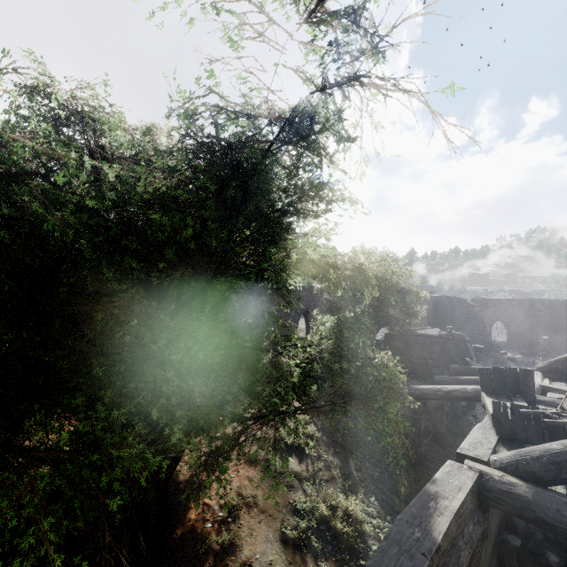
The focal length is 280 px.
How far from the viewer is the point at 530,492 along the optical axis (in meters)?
3.41

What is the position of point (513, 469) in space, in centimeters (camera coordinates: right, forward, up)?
(297, 366, -241)

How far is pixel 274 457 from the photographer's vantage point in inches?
107

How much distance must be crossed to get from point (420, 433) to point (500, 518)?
8.40 ft

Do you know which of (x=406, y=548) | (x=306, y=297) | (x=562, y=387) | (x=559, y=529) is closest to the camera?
(x=406, y=548)

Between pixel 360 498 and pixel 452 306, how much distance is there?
31617 mm

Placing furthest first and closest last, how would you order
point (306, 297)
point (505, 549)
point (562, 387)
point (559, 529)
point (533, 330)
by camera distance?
point (533, 330), point (306, 297), point (562, 387), point (505, 549), point (559, 529)

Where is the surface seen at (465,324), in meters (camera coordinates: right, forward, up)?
(20.61, 32.09, -4.66)

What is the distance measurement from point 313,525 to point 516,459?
435cm

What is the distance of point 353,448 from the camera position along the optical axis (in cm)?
877

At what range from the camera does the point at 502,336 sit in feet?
199

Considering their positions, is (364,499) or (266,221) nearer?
(266,221)

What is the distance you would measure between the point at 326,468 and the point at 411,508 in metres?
5.28

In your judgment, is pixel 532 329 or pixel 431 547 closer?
pixel 431 547

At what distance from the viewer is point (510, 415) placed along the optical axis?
4.98m

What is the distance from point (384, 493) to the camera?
24.2 feet

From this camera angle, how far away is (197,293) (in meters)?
3.38

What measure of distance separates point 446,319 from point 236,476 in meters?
33.4

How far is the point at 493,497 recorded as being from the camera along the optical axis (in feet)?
11.7

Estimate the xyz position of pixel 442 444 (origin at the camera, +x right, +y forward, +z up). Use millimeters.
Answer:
(5772, 10289, -5836)

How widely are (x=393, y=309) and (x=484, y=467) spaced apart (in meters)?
12.4

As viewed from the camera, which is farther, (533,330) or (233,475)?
(533,330)

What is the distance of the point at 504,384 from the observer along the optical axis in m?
6.73
